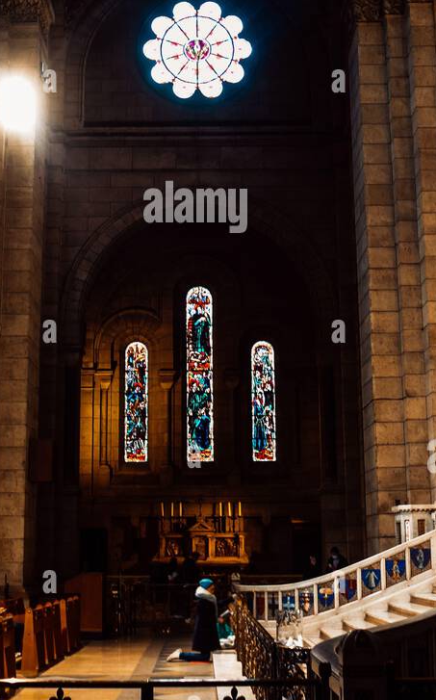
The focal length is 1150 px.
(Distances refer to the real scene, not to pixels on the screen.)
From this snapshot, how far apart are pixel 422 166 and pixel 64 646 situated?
8890 mm

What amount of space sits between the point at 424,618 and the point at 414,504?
7.59 metres

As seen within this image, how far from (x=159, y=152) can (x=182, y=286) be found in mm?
4729

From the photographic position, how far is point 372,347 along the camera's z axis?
16.4 metres

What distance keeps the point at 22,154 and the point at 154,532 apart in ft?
43.7

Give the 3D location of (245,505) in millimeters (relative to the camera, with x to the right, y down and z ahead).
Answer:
(675, 3770, 28349)

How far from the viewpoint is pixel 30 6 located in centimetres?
1729

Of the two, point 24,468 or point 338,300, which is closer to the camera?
point 24,468

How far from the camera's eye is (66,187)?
996 inches

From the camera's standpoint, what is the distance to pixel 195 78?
2635 centimetres

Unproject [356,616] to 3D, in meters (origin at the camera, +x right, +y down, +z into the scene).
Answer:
(1.66, 3.19, 14.14)

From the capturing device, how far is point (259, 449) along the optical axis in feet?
95.1

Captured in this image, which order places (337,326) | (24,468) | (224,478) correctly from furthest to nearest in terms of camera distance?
1. (224,478)
2. (337,326)
3. (24,468)

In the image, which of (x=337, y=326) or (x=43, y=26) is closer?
(x=43, y=26)

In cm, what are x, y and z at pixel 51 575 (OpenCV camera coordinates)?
(-265, 357, 1857)

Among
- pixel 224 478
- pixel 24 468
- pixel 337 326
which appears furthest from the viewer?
pixel 224 478

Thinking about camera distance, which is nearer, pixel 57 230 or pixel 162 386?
pixel 57 230

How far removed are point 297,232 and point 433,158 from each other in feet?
30.5

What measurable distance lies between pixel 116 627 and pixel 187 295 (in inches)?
384

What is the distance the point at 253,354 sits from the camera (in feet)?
96.1

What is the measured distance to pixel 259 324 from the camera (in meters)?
29.2

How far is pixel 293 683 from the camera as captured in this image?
6593mm

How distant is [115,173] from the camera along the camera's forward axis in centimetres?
2556
